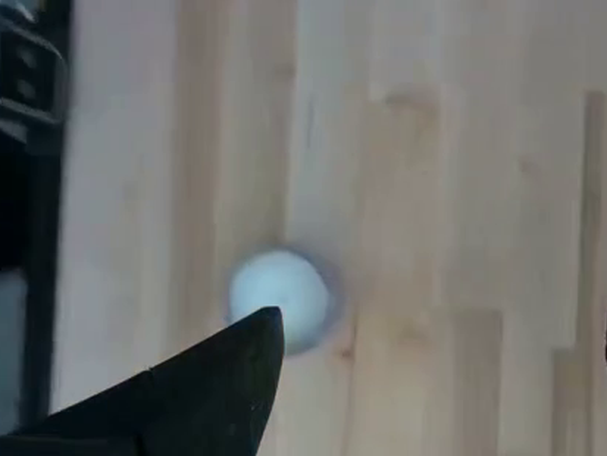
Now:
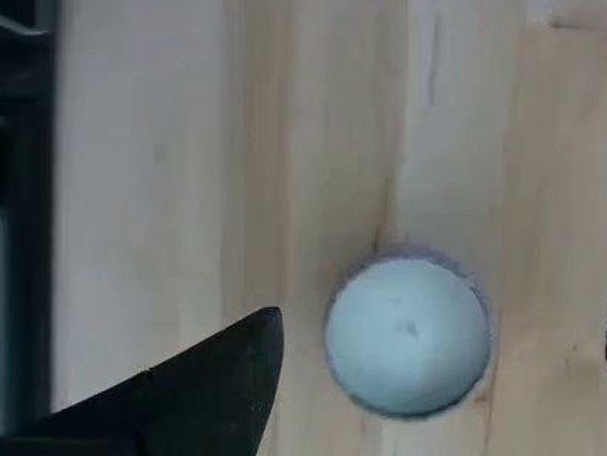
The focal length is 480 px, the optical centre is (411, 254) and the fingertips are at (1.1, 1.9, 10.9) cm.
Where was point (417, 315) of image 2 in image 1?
[285, 291]
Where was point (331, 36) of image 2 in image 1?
[242, 109]
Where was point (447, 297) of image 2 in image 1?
[304, 279]
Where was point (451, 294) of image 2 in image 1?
[307, 277]
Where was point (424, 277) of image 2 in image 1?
[288, 265]
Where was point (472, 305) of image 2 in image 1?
[318, 283]
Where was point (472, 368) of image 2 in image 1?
[321, 326]
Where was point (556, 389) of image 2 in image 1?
[398, 348]
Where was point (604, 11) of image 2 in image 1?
[423, 91]
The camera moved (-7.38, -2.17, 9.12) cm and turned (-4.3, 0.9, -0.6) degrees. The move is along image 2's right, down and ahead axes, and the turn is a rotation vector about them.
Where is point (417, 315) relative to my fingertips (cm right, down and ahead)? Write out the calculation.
Match in image 1: (285, 291)
Lens distortion: small
Corrected for the turn = (285, 291) rotated by (4.3, -0.9, 0.6) degrees = (277, 254)
Shift in x = 277 - 417 = -140 px
Pixels from centre = 277 - 411 = -134 px
Depth = (focal length * move right - pixels from centre * move ahead) / shift = (480 * (-7.38) - (-134) * 9.12) / (-140) = (-3542.4 - (-1222.08)) / (-140) = -2320.32 / (-140) = 16.6 cm
Right of the camera = (x - centre x) * depth / focal length = (417 - 411) * 16.6 / 480 = 0.2 cm
Down from the camera = (y - centre y) * depth / focal length = (315 - 254) * 16.6 / 480 = 2.1 cm
From the fingertips = (right, down, depth) - fingertips = (0.2, 2.1, 16.6) - (1.1, 1.9, 10.9) = (-0.9, 0.2, 5.7) cm
Between the fingers? no
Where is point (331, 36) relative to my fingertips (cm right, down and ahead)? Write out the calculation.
Match in image 1: (242, 109)
Lens distortion: small
Corrected for the turn = (242, 109) rotated by (4.3, -0.9, 0.6) degrees = (231, 66)
Shift in x = 231 - 331 = -100 px
Pixels from centre = 231 - 411 = -180 px
Depth = (focal length * move right - pixels from centre * move ahead) / shift = (480 * (-7.38) - (-180) * 9.12) / (-100) = (-3542.4 - (-1641.6)) / (-100) = -1900.8 / (-100) = 19.0 cm
Right of the camera = (x - centre x) * depth / focal length = (331 - 411) * 19.0 / 480 = -3.2 cm
Down from the camera = (y - centre y) * depth / focal length = (36 - 254) * 19.0 / 480 = -8.6 cm
From the fingertips = (right, down, depth) - fingertips = (-3.2, -8.6, 19.0) - (1.1, 1.9, 10.9) = (-4.3, -10.5, 8.1) cm
Between the fingers? no
